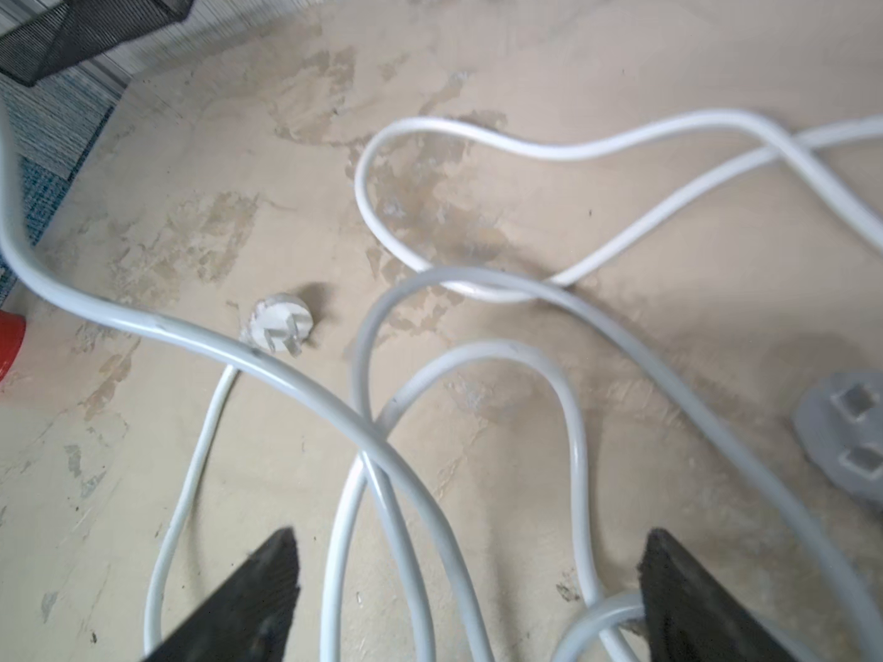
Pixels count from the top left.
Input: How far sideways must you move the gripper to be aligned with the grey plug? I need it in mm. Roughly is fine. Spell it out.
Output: One hundred eighteen millimetres to the right.
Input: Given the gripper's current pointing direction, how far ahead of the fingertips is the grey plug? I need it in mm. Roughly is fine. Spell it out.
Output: Thirty-four millimetres.
